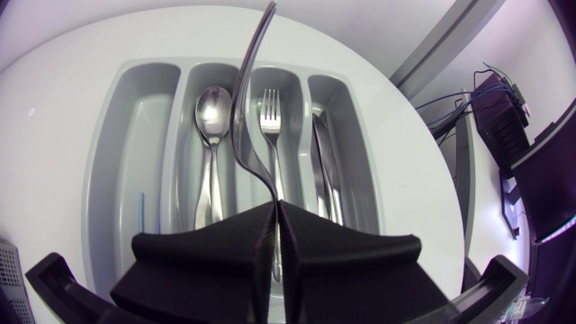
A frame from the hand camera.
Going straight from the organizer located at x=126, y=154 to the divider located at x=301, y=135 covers 199mm.
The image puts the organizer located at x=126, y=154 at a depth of 183mm.
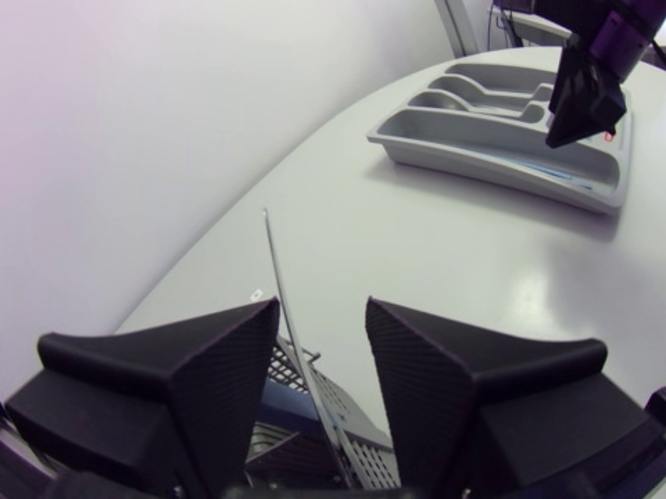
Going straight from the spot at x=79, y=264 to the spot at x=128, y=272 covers 105mm.
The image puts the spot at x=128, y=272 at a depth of 528mm.
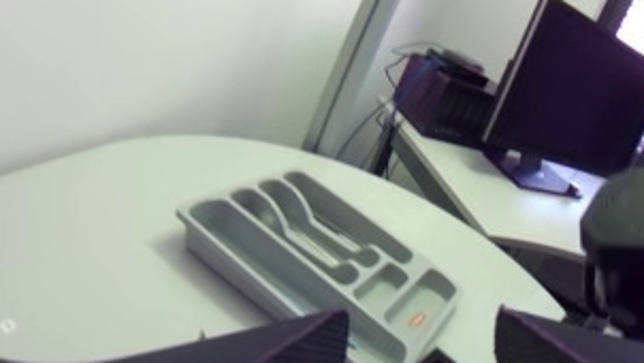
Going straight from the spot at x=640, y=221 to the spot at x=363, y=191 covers 816mm.
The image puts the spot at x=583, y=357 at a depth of 59mm.
